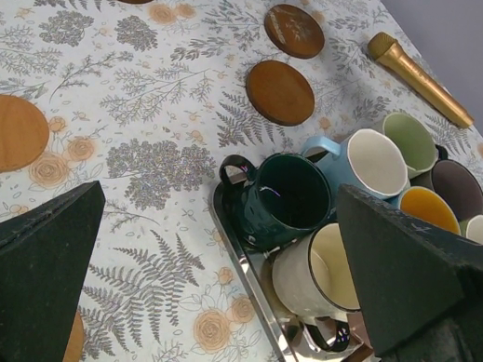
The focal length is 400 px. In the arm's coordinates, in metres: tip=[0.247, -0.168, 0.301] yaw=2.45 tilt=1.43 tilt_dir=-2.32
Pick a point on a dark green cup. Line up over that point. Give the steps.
Dark green cup: at (288, 194)
Going straight down, the gripper lands at: (110, 310)
Gap right in the image ~ 0.185 m
Gap up in the image ~ 0.137 m
Image right, in the arm's axes = (cos(yaw), sin(yaw)) = (cos(2.45), sin(2.45)) = (-0.770, 0.638)
Image up, in the arm's axes = (-sin(yaw), cos(yaw)) = (-0.638, -0.770)
Move = gap right * image right + gap up * image up = 0.185 * (-0.770, 0.638) + 0.137 * (-0.638, -0.770) = (-0.230, 0.013) m
New position = tip + move = (0.247, -0.168) + (-0.230, 0.013) = (0.017, -0.155) m
Distance to move = sqrt((-0.230)**2 + 0.013**2) = 0.230 m
Lined up already (within 0.02 m)? 0.230 >= 0.02, so no
